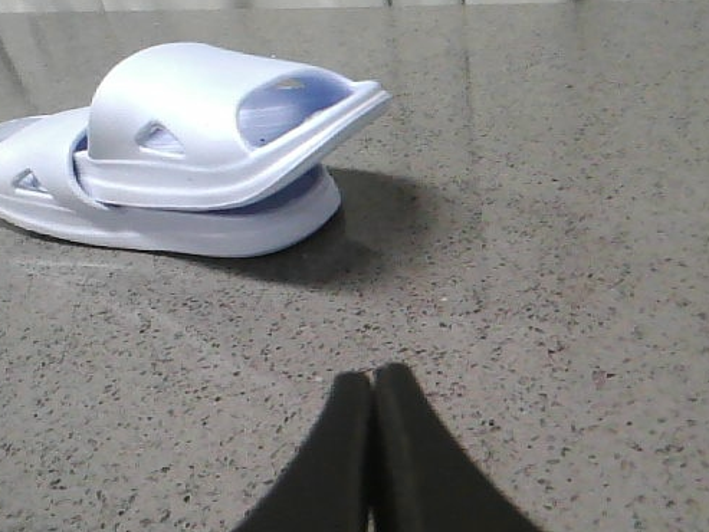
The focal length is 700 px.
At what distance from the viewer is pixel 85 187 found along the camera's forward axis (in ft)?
1.174

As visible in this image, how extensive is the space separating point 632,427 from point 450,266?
0.110 metres

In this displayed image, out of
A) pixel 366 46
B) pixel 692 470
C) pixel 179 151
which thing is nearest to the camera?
pixel 692 470

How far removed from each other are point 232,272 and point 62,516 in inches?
5.23

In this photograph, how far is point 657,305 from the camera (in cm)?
27.4

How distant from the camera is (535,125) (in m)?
0.409

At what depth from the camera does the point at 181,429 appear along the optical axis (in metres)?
0.270

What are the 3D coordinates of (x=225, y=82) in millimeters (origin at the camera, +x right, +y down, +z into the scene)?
(-55, -78, 299)

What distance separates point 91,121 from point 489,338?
0.667 feet

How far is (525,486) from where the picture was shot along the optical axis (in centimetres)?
22.3

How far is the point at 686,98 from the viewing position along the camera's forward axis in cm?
40.0

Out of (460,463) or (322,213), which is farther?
(322,213)

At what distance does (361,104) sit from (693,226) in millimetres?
155

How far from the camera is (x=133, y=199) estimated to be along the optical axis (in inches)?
13.24

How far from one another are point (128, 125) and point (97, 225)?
83 mm

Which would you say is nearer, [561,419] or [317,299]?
[561,419]

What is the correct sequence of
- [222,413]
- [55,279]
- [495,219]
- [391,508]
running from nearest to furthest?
[391,508]
[222,413]
[495,219]
[55,279]

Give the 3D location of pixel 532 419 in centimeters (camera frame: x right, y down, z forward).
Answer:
(6.1, 5.2, 24.3)

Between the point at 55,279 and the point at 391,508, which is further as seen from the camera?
the point at 55,279

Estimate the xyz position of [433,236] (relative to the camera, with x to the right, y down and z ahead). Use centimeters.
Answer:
(3.8, -1.4, 33.8)

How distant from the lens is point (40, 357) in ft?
1.056

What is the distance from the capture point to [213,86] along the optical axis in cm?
29.7

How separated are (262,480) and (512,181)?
20.3 cm
